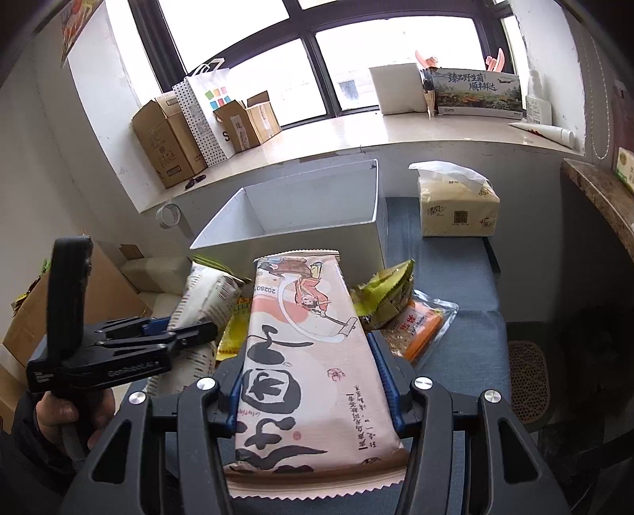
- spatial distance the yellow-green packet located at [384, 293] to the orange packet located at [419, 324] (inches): 2.8
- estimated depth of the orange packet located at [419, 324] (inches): 10.2
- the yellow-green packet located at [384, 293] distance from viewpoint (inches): 9.2
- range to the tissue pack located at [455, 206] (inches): 12.6
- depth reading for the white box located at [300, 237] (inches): 11.3
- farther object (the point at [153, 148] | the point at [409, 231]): point at [153, 148]
